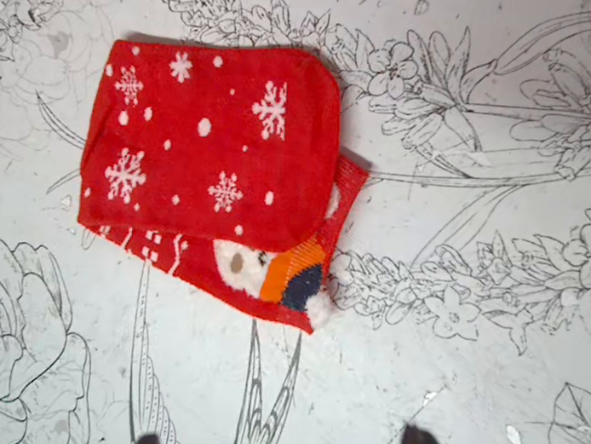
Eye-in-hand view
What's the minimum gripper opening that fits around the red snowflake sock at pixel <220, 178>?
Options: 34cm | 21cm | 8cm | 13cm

13cm

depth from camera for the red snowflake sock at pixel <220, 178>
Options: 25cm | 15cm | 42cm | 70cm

25cm

